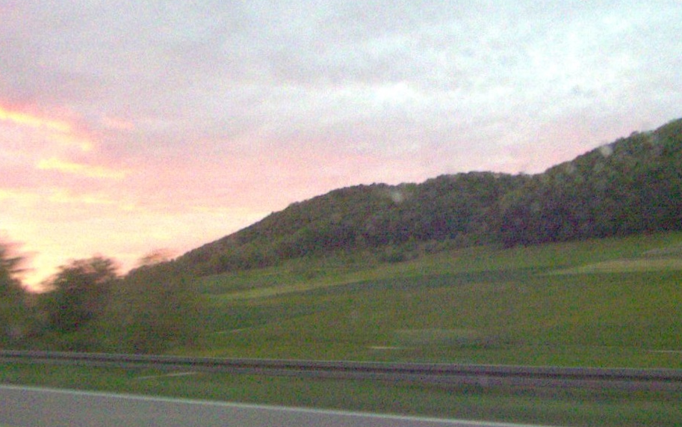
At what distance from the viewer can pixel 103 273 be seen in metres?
81.7

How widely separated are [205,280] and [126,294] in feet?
25.1

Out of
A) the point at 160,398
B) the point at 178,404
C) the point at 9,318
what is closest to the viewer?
the point at 178,404

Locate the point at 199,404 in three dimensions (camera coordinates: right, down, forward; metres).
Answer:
(-2.45, 3.23, 13.17)

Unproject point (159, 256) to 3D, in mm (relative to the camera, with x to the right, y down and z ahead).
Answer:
(-15696, 3781, 68248)

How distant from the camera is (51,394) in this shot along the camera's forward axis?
15.5 metres

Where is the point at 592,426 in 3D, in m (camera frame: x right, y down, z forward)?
(3.42, 2.76, 9.40)

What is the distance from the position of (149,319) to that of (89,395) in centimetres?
5129

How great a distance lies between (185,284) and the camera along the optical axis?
66656 millimetres

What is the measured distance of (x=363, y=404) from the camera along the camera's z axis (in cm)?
1216

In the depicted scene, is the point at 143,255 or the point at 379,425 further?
the point at 143,255

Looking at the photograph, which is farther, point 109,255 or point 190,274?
point 109,255

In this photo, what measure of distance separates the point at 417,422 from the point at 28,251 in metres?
23.9

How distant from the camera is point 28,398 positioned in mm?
14764

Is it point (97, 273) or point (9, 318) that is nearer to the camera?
point (9, 318)

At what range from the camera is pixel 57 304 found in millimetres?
79878

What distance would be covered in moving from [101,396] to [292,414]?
5059 mm

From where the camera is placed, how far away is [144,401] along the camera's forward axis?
13.6m

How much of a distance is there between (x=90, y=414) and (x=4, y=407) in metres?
2.30

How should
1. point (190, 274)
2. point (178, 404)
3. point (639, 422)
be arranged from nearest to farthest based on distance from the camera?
point (639, 422), point (178, 404), point (190, 274)

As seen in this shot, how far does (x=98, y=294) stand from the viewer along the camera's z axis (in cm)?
8089

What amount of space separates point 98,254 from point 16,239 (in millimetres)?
52934

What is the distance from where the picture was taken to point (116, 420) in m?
11.1
